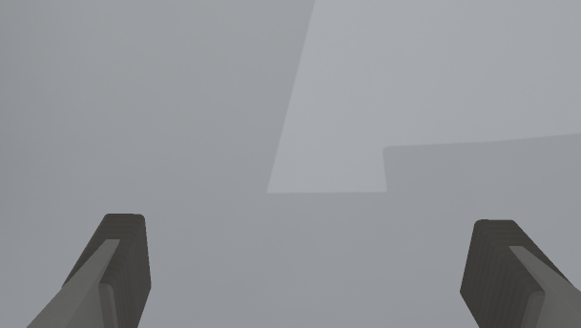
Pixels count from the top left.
Guess how far point <261, 327> is from the lens. In millimetres, please. 163 mm.
What is the distance between point <261, 327> and point <307, 54>, measured point to point? In millimetres, please. 97 mm.
What's the depth to point <155, 193>? In millimetres, please. 130 mm.
Checking: how far is point <9, 55> from point <155, 193>? In millimetres, please. 51 mm.
